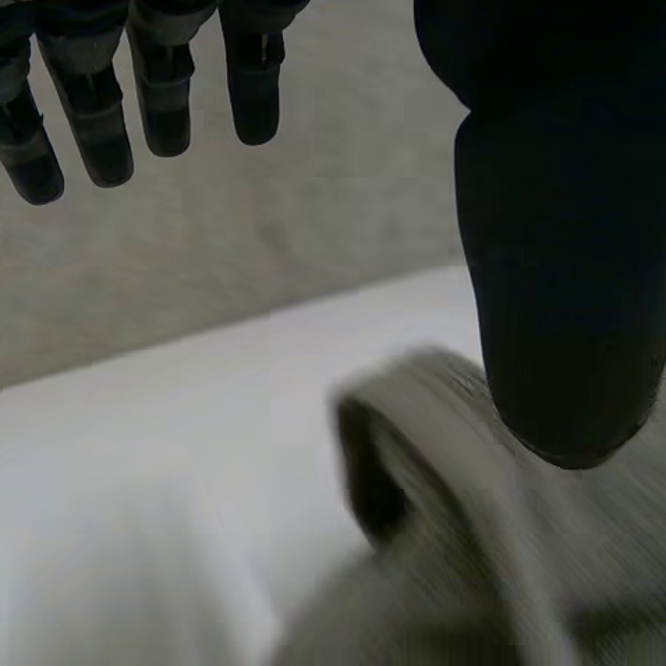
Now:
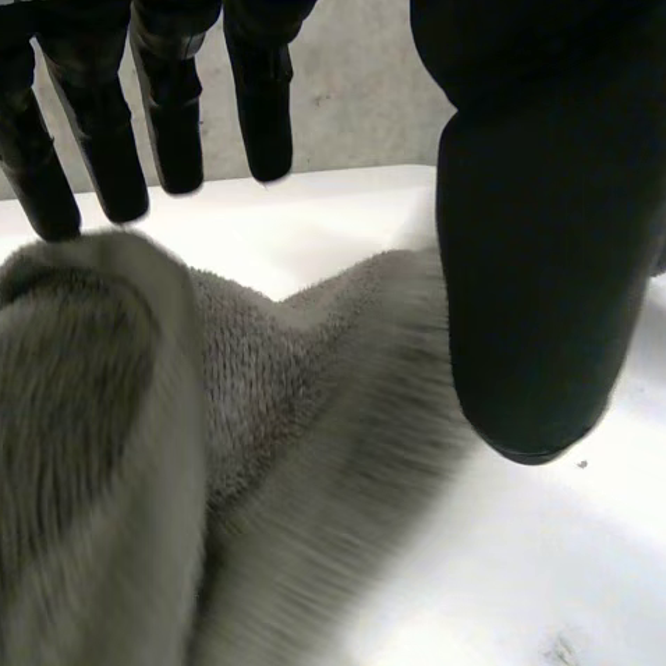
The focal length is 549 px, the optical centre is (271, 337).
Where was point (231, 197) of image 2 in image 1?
[433, 290]
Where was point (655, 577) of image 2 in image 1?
out of view
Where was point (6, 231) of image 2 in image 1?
[249, 355]
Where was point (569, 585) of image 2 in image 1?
out of view
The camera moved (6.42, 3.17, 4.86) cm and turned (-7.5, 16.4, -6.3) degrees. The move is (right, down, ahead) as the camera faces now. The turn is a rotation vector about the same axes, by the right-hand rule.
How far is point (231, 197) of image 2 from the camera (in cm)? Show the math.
Match in image 1: (433, 290)
Lens distortion: small
Corrected for the turn = (433, 290) rotated by (7.5, -16.4, 6.3) degrees = (281, 229)
Parallax in x = 281 - 231 = 50 px
Pixels from centre = 281 - 271 = 10 px
Depth = (focal length * move right - pixels from centre * move ahead) / parallax = (549 * 6.42 - 10 * 4.86) / 50 = (3524.58 - 48.6) / 50 = 3475.98 / 50 = 69.5 cm
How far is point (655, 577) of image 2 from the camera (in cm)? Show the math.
Match in image 1: out of view, so can't triangulate
Depth ≈ 23.4 cm
